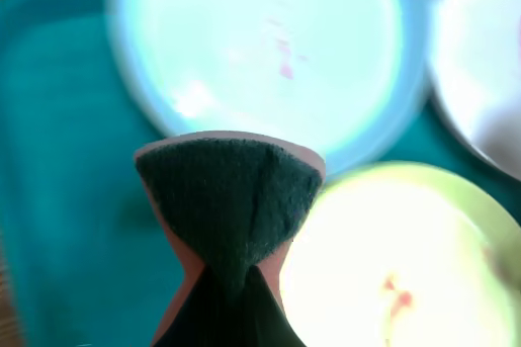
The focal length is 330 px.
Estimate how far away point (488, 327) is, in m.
0.212
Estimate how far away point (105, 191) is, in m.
0.186
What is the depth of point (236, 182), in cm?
8.8
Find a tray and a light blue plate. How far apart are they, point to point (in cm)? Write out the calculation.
Tray: pixel (59, 128), depth: about 18.4 cm
Light blue plate: pixel (283, 60), depth: about 19.9 cm
Gap across the image: about 13.6 cm
Depth gap = 19.9 - 18.4 = 1.5 cm
Straight-line distance = sqrt(gap across the image^2 + depth gap^2) = sqrt(13.6^2 + 1.5^2) = 13.7 cm
